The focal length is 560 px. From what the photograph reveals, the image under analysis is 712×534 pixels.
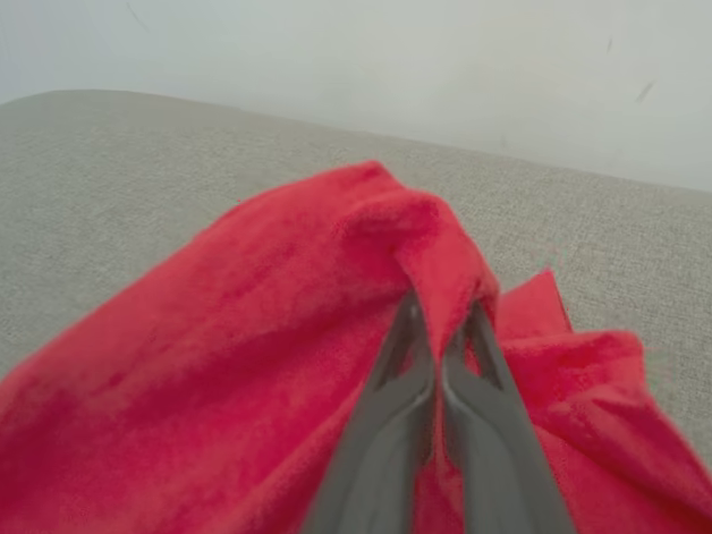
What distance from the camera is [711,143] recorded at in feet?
1.400

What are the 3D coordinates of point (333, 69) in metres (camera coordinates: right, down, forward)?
(-0.020, -0.199, 0.586)

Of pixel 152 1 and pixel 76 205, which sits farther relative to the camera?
pixel 152 1

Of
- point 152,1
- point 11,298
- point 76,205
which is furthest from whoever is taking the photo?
point 152,1

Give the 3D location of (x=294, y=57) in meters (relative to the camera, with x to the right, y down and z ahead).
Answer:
(-0.060, -0.215, 0.602)

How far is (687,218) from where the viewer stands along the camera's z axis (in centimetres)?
29.4

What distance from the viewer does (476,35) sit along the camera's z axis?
488mm

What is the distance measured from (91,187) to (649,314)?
0.337m

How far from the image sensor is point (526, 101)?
0.495 metres

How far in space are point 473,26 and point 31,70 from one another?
0.630m

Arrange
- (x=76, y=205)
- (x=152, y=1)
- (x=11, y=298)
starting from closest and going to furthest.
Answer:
(x=11, y=298)
(x=76, y=205)
(x=152, y=1)

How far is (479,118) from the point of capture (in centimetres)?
53.1

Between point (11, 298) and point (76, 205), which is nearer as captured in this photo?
point (11, 298)

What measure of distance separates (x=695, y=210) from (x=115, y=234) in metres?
0.330

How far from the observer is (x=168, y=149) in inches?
16.60

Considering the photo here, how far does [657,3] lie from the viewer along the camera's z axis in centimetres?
39.8

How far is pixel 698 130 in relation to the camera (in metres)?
0.428

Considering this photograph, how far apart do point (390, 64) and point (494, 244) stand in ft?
1.084

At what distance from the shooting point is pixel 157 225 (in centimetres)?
33.7

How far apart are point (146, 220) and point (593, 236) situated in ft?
0.816

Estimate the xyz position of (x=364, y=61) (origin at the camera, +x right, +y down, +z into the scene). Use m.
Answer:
(0.010, -0.201, 0.563)

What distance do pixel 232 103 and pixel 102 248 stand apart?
396mm
